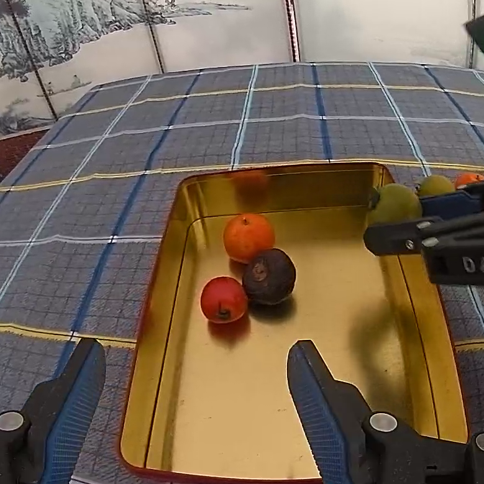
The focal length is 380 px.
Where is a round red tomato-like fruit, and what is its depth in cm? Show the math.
Position in the image: (222, 298)
Edges: (219, 276), (227, 322)
Span in the image = sqrt((227 - 219)^2 + (322 - 276)^2) = 47 px
Real span ≈ 3.1 cm
Depth = focal length * real span / span in the image = 380 * 3.1 / 47 = 25.1 cm
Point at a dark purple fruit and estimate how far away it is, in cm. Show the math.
Position in the image: (270, 273)
Edges: (244, 289), (294, 267)
Span in the image = sqrt((294 - 244)^2 + (289 - 267)^2) = 55 px
Real span ≈ 3.8 cm
Depth = focal length * real span / span in the image = 380 * 3.8 / 55 = 26.3 cm
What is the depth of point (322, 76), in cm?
54.6
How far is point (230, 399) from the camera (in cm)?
22.4
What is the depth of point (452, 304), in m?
0.23
